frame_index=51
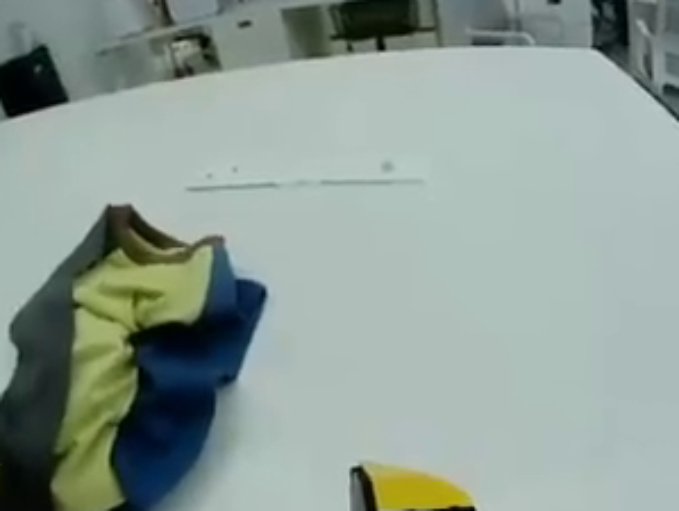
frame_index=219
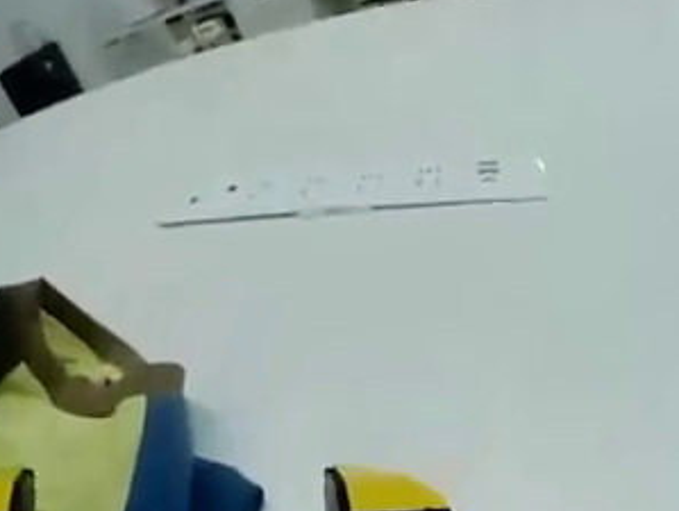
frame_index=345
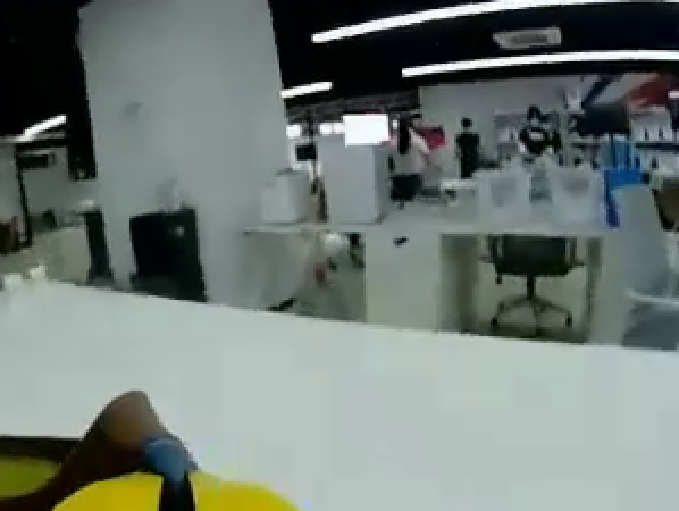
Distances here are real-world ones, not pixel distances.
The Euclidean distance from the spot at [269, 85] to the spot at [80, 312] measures 267.6 cm.
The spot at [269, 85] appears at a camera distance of 342.2 cm.
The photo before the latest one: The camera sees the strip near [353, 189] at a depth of 33.5 cm.
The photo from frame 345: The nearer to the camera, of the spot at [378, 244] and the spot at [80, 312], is the spot at [80, 312].
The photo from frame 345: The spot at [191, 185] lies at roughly 277.8 cm from the camera.
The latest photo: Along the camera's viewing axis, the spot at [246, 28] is 319.7 cm out.
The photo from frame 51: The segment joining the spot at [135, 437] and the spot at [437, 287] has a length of 25.2 cm.
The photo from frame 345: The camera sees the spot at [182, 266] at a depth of 267.3 cm.
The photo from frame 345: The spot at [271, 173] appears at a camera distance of 340.3 cm.
